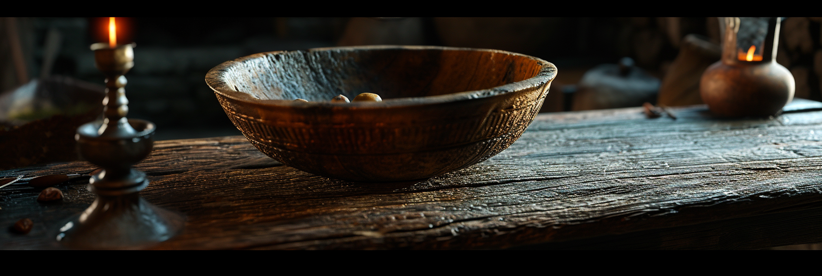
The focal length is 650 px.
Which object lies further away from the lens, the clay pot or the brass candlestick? The clay pot.
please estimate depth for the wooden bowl 504 mm.
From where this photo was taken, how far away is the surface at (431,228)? 519 mm.
